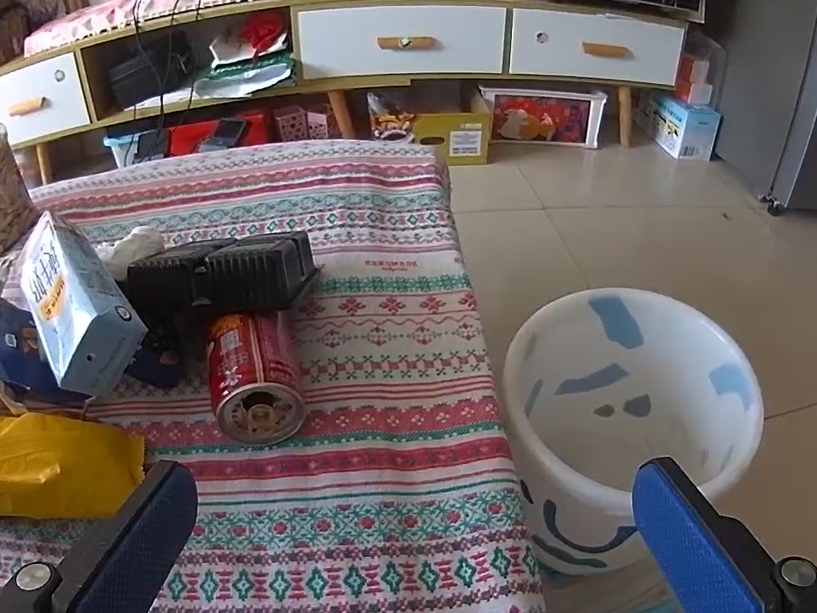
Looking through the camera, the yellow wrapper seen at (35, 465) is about 203 millimeters away.
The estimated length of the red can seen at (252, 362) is 72 millimeters.
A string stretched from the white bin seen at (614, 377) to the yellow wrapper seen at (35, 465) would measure 435 millimeters.
